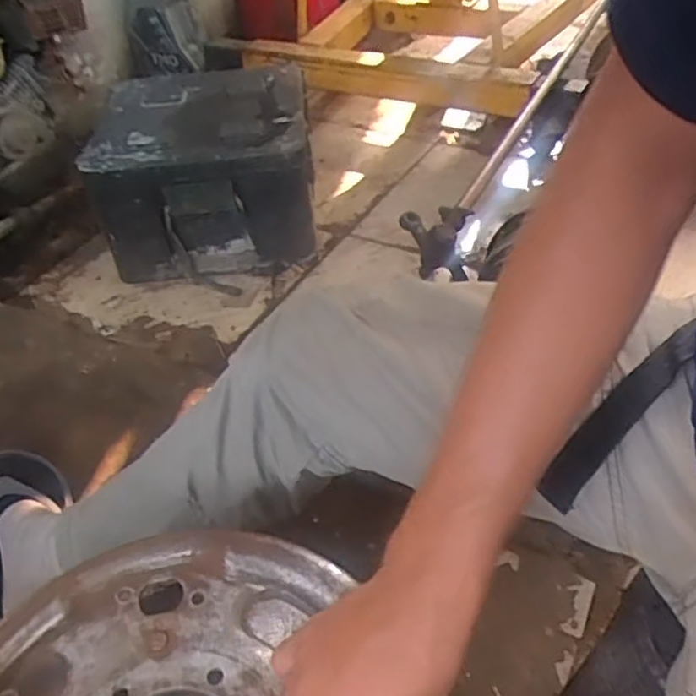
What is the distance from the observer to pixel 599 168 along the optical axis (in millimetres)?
295

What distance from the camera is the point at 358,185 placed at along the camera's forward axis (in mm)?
1391

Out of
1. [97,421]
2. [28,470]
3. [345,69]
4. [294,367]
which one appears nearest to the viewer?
[294,367]

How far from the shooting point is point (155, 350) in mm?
1025

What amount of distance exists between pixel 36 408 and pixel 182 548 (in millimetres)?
567

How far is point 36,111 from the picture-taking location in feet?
3.706

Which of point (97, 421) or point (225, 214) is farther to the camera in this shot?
point (225, 214)

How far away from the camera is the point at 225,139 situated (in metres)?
1.039

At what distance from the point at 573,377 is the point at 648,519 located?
111 mm

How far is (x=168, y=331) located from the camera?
1064mm

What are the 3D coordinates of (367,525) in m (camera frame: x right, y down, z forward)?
(0.023, 0.204, 0.763)

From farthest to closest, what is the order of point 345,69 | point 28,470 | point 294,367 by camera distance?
point 345,69, point 28,470, point 294,367

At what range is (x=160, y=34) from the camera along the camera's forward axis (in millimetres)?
1468

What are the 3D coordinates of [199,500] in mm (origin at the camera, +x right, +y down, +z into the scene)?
(-130, 134, 585)

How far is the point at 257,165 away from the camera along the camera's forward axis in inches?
40.88

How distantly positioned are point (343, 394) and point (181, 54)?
4.104 feet

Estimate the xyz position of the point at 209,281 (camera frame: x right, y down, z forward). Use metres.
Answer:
(-0.241, -0.116, 1.164)

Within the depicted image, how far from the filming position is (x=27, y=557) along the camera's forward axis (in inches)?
26.30

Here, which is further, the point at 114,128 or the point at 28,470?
the point at 114,128

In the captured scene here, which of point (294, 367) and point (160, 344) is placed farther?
point (160, 344)

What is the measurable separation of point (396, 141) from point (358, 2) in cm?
41.5

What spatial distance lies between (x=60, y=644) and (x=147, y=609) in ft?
0.183

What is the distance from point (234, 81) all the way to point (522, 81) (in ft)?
1.835
